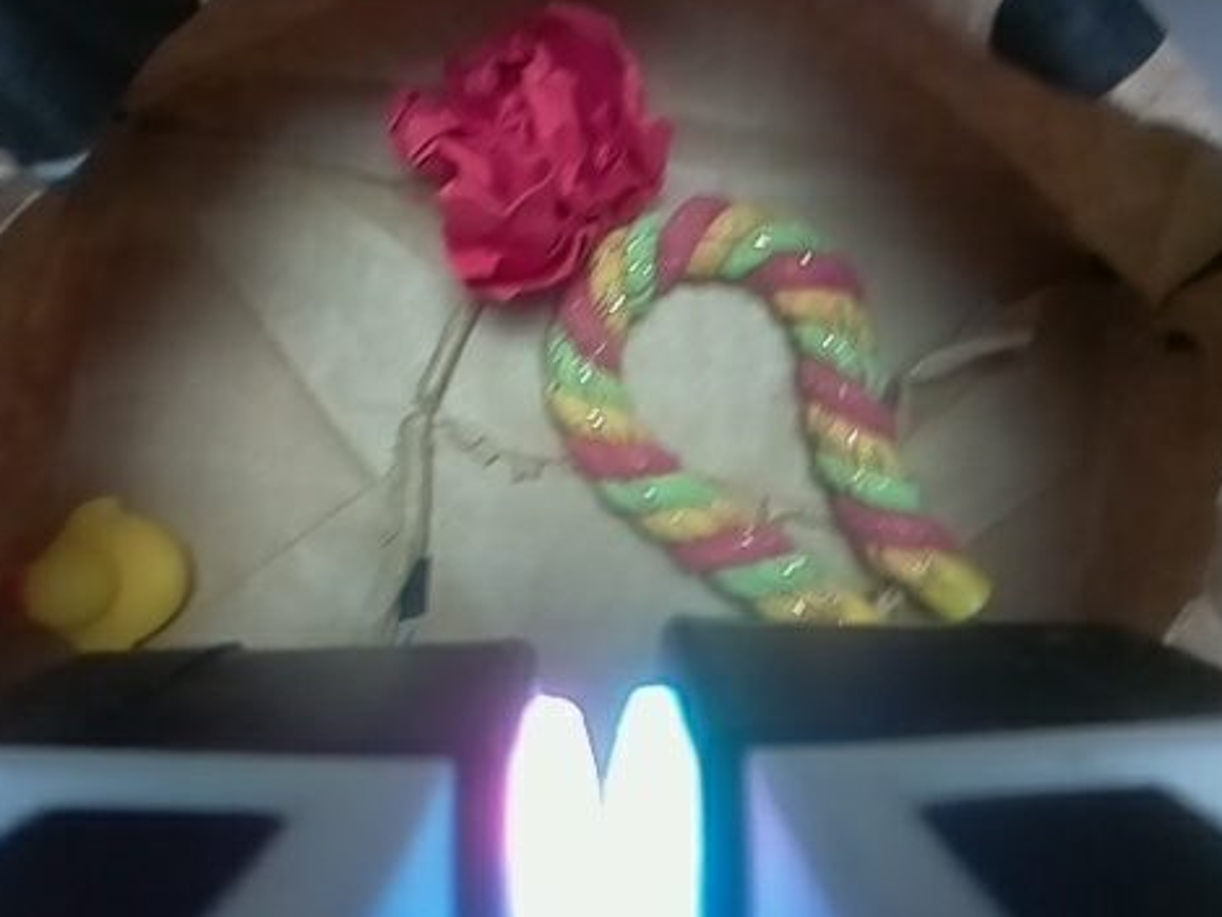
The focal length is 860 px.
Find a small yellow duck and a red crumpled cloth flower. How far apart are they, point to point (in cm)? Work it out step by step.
Small yellow duck: pixel (108, 571), depth ≈ 18.1 cm
Red crumpled cloth flower: pixel (538, 152), depth ≈ 16.3 cm
Gap in the image plane ≈ 12.5 cm
Depth gap = 18.1 − 16.3 = 1.8 cm
Total distance = √(gap in the image plane² + depth gap²) = √(12.5² + 1.8²) = 12.6 cm
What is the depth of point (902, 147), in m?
0.20
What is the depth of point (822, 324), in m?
0.19
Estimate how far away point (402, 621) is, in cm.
19.7
